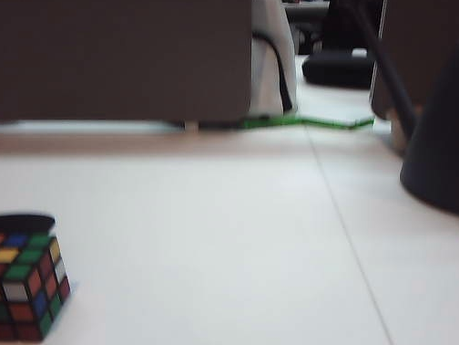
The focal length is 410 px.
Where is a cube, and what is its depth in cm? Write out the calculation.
Position in the image: (11, 287)
Edges: (9, 234), (9, 340)
Size in pixels = 340 - 234 = 106 px
Physical size ~ 8.1 cm
Depth = focal length * physical size / size in pixels = 410 * 8.1 / 106 = 31.3 cm
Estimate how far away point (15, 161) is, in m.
0.60
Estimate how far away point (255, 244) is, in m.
0.42
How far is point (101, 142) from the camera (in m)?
0.66
